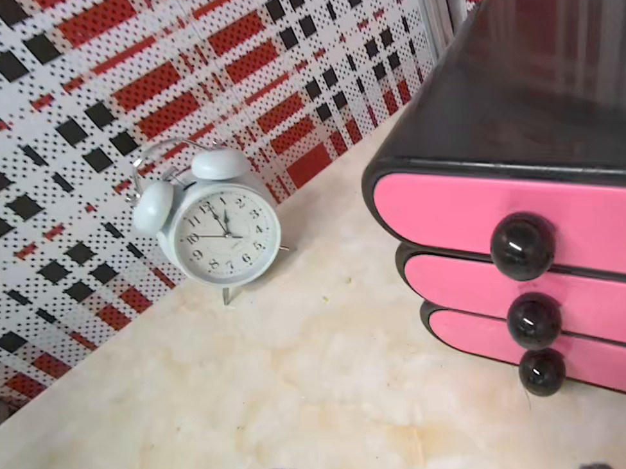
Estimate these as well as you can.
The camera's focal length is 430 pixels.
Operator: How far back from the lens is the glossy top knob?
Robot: 177 mm
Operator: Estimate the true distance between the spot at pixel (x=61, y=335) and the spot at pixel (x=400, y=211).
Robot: 523 mm
